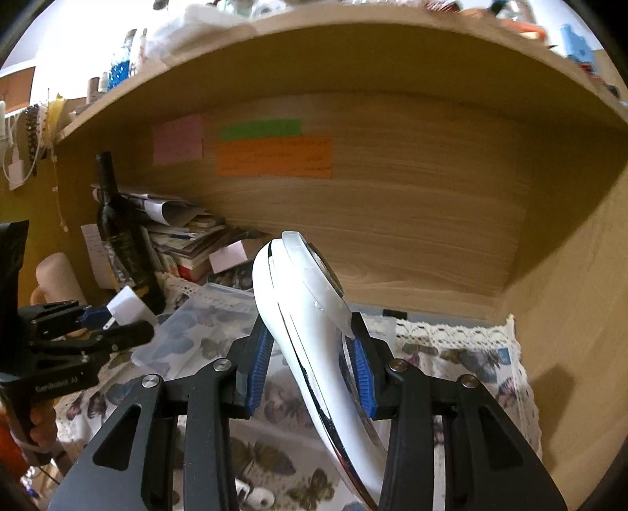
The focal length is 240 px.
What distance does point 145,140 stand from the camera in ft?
1.297

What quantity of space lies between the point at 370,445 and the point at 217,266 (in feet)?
1.173

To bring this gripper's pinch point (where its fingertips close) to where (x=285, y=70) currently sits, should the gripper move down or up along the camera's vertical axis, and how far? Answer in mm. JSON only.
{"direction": "up", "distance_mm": 213}

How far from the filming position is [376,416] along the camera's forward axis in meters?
0.064

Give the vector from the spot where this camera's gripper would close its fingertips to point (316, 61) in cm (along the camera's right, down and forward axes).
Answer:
(0.6, -20.0, 2.0)

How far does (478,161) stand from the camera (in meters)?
0.255

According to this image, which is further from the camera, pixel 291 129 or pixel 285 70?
pixel 291 129

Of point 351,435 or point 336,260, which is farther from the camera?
point 336,260

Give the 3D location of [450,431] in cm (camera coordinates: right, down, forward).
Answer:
(4.7, 5.6, 5.5)

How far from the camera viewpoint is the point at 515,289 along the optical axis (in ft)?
0.890

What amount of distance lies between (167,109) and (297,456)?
0.471m

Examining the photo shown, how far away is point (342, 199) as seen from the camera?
0.349 metres

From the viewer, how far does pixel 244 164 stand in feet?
1.204

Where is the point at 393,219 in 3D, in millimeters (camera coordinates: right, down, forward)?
(125, -62, 338)

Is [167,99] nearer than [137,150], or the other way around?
[167,99]

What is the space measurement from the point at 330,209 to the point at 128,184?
50.9 centimetres

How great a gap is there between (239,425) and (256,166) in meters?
0.363

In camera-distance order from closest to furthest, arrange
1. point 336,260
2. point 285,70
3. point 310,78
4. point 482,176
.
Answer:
point 285,70, point 310,78, point 482,176, point 336,260

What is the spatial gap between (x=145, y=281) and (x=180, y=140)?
267 mm

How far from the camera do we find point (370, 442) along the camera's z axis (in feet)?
0.233

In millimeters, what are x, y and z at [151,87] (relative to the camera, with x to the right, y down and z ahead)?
(-143, -159, 142)

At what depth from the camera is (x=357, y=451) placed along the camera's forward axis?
0.067 meters

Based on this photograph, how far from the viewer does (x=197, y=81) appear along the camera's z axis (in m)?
0.169

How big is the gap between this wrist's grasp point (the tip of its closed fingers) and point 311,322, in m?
0.035

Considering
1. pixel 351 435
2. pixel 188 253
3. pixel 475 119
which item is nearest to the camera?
pixel 351 435

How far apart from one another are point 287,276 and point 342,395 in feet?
0.179

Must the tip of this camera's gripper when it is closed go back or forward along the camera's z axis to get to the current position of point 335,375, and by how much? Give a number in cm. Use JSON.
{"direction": "back", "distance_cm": 4.3}
